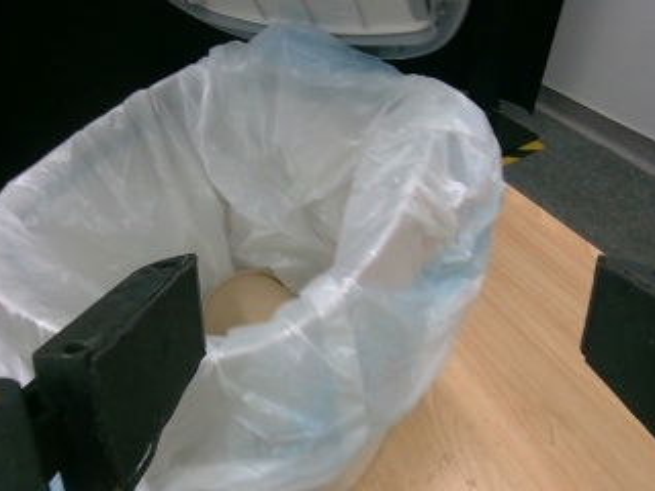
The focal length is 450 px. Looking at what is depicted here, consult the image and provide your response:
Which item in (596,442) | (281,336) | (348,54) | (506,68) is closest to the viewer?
(281,336)

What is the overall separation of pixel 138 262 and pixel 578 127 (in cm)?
171.5

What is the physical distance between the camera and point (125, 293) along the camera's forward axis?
78 mm

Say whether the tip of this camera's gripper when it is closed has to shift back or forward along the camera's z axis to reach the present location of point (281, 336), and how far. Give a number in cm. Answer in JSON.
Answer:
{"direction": "forward", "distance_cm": 3.3}

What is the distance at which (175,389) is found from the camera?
3.27 inches

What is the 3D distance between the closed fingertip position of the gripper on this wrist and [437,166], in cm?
10.3

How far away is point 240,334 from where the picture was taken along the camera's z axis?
0.481 feet

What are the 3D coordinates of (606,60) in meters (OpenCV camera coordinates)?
(0.902, -0.598, 1.373)

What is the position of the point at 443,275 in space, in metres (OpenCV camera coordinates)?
(0.058, 0.015, 0.219)

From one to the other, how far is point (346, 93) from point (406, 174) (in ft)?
0.263

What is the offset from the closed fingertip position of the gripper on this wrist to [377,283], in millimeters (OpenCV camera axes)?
(3, 8, 53)

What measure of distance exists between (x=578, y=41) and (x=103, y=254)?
1678mm

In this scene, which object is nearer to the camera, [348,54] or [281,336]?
[281,336]

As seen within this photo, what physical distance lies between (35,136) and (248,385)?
1.010 metres

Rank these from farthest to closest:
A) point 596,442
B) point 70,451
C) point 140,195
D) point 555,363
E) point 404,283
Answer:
point 555,363
point 596,442
point 140,195
point 404,283
point 70,451

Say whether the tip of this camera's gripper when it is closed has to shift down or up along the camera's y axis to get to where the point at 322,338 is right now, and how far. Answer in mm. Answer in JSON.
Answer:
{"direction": "down", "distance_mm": 24}

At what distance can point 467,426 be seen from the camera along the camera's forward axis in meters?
0.346

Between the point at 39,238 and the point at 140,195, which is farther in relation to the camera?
the point at 140,195

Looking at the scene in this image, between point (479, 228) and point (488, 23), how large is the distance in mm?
1342

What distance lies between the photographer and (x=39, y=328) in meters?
0.159

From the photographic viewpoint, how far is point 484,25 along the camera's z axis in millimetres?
1330

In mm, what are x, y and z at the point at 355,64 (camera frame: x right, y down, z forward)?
(16, -99, 243)

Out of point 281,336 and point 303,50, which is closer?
point 281,336

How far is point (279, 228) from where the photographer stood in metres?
0.308

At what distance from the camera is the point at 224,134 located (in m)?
0.292

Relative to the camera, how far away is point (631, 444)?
319mm

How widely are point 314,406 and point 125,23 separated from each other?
3.127 feet
